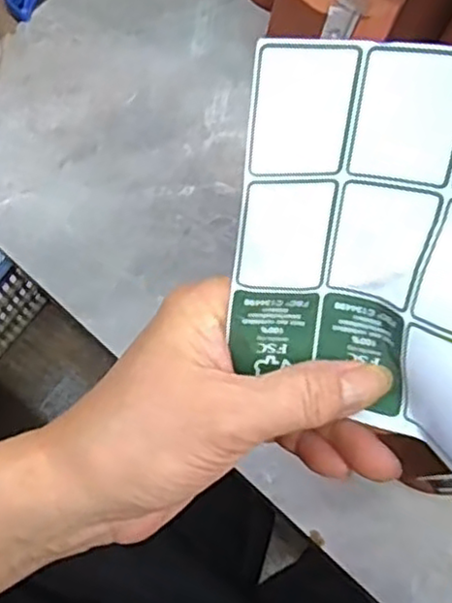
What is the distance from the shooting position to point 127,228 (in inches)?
18.32

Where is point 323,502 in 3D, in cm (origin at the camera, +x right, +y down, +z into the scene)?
(5.6, 12.1, 43.1)

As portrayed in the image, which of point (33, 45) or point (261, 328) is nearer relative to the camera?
point (261, 328)

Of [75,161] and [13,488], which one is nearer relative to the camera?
[13,488]

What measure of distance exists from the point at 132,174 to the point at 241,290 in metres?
0.25

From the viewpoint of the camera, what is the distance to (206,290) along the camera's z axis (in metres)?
0.26

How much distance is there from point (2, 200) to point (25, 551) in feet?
0.91

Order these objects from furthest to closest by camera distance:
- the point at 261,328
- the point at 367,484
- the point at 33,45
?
1. the point at 33,45
2. the point at 367,484
3. the point at 261,328

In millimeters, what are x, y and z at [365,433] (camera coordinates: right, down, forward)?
(51, 49, 267)

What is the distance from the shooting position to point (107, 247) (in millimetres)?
462

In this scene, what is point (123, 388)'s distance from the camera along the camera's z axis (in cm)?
24.3

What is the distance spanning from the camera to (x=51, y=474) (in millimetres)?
241

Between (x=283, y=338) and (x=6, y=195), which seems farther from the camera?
(x=6, y=195)

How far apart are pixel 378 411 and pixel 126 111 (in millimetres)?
315

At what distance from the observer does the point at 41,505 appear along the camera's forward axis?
0.789 ft

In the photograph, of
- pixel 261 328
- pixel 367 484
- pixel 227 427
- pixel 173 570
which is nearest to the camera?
pixel 227 427

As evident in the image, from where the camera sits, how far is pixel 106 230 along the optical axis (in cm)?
46.4

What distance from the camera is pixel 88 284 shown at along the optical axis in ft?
1.49

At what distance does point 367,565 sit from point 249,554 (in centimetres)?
17.5

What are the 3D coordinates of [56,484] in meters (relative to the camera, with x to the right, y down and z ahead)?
(-0.061, 0.065, 0.239)

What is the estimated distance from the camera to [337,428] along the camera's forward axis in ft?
0.90

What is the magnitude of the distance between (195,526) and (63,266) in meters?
0.26

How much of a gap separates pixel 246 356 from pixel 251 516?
349 millimetres
